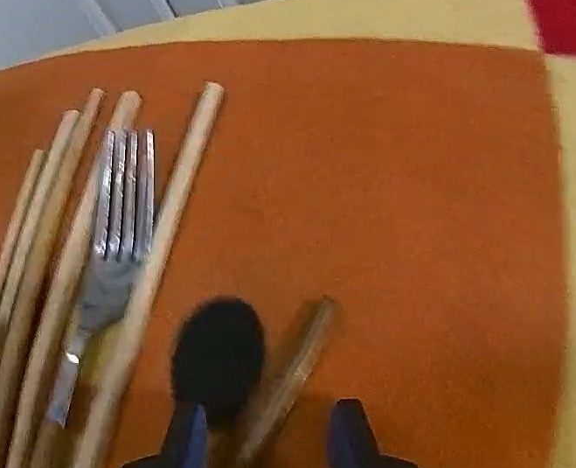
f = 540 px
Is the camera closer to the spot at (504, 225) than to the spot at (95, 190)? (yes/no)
Yes

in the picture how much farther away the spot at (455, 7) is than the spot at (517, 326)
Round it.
Approx. 2 inches

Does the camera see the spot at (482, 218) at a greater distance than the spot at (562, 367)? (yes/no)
Yes

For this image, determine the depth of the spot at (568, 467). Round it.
Approx. 4 inches

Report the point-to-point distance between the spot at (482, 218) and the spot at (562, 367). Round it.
Approx. 2 inches

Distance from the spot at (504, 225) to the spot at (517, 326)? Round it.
Approx. 1 inch

